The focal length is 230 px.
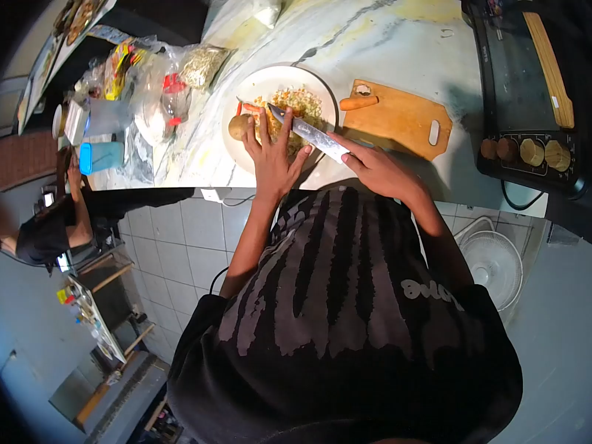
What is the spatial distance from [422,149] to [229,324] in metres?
0.469

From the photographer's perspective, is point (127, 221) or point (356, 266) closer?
point (356, 266)

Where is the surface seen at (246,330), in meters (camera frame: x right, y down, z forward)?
(-0.048, 0.100, 0.191)

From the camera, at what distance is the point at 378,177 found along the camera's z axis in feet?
1.028

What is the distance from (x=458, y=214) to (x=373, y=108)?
122.3 cm

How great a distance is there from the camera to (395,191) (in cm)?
30.4

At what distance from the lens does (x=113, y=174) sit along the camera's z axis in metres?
0.624

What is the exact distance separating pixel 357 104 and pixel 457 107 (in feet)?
0.793

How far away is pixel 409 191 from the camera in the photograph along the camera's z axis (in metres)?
0.295

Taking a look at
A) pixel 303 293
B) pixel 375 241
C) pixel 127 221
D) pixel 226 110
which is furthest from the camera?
pixel 127 221

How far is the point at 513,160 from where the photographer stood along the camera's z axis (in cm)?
25.0

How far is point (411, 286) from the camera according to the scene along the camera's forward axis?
21.1 cm

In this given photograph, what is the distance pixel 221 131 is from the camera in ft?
1.625

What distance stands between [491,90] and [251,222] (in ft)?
1.952

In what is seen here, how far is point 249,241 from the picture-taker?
1.426 feet

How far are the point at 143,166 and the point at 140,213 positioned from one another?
162.5cm

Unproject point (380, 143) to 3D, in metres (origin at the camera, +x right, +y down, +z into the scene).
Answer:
(0.172, -0.163, 0.427)

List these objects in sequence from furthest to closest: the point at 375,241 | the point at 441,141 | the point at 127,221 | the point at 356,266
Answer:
the point at 127,221 → the point at 441,141 → the point at 375,241 → the point at 356,266

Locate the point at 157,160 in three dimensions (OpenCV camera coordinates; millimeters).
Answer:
(-412, -183, 564)

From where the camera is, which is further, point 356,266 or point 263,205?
point 263,205

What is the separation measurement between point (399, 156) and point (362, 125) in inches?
4.03

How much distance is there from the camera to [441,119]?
0.377 m
